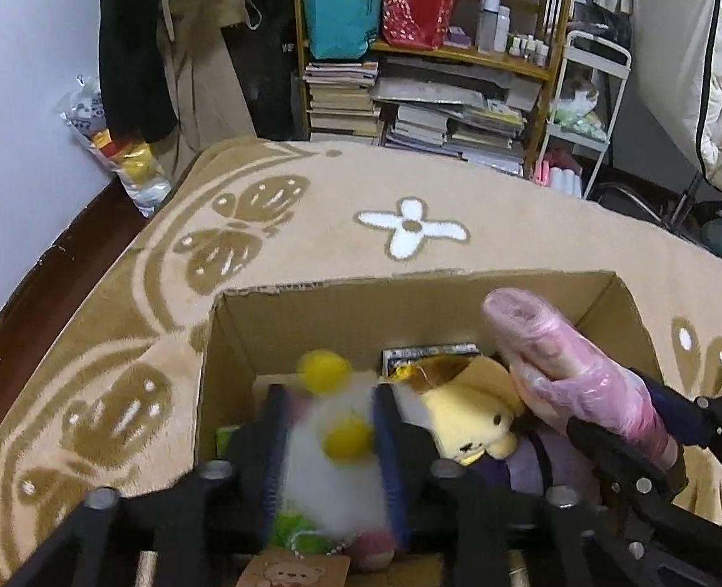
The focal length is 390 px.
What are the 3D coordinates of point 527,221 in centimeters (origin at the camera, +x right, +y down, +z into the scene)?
(19.3, -8.3, 41.3)

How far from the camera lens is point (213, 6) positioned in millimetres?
723

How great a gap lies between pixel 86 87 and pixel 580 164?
1.521 meters

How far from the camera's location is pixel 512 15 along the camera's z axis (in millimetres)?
870

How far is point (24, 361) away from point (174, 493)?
111.9cm

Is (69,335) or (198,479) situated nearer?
(198,479)

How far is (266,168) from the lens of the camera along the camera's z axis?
1.573ft

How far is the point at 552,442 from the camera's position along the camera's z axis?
8.11 inches

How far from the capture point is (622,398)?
0.134 metres

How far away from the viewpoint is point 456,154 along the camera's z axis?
1.073 m

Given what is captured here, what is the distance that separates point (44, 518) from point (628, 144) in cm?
167.9

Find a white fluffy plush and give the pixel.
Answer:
[333, 469]

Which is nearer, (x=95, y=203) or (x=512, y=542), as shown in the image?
(x=512, y=542)

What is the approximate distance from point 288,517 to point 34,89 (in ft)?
3.651

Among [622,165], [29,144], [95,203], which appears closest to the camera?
[29,144]

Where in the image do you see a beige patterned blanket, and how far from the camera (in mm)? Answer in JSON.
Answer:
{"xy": [336, 214], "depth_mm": 395}

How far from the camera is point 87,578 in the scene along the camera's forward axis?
1.51 inches

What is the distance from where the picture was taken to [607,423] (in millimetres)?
135

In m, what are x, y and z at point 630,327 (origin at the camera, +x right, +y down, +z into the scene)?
(0.169, 0.020, 0.198)
